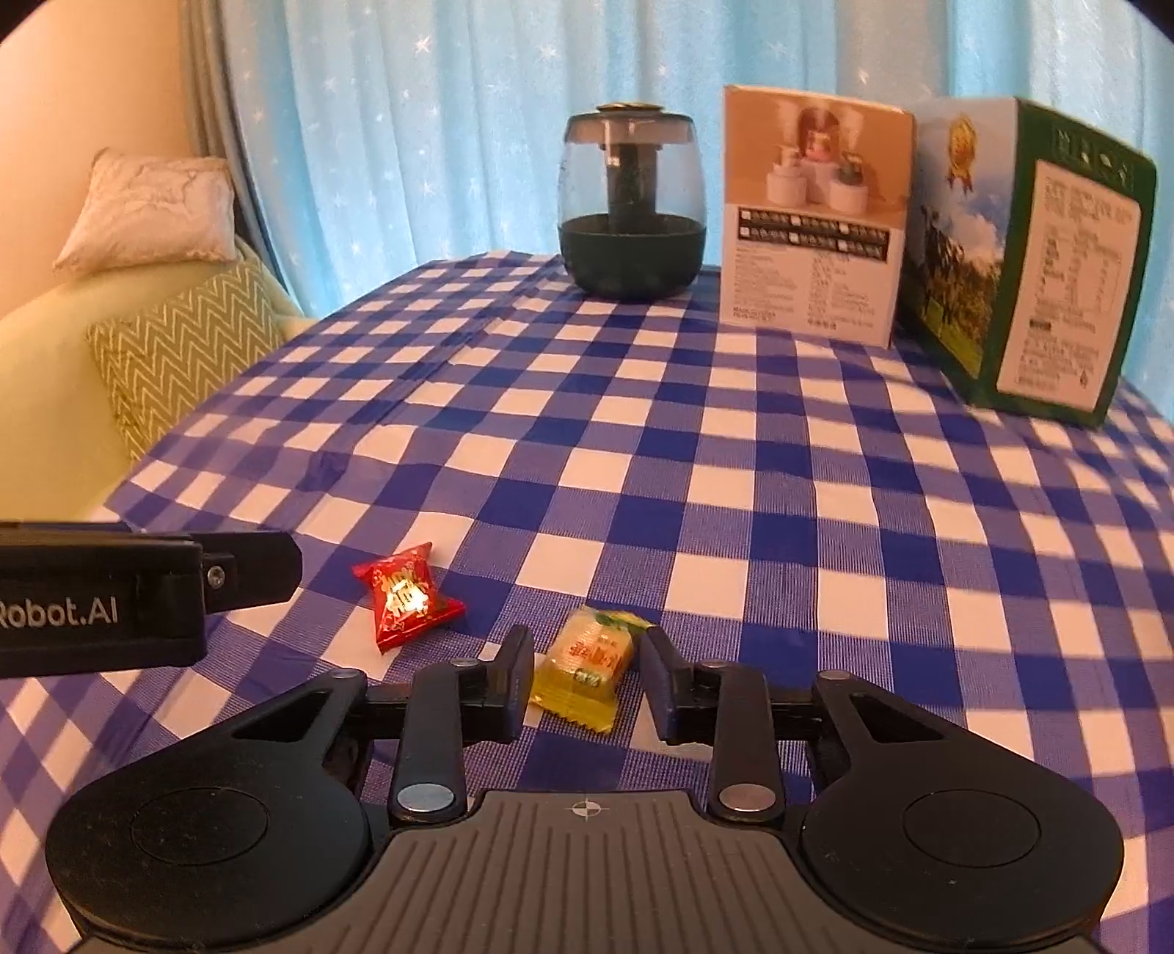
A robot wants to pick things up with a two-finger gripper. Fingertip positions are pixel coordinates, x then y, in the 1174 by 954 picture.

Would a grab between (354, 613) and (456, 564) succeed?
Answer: Yes

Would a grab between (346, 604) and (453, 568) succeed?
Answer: Yes

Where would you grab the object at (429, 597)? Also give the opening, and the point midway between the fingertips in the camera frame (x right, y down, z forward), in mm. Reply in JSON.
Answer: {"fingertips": [[344, 618], [464, 564]], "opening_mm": 51, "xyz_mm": [-67, 31, 196]}

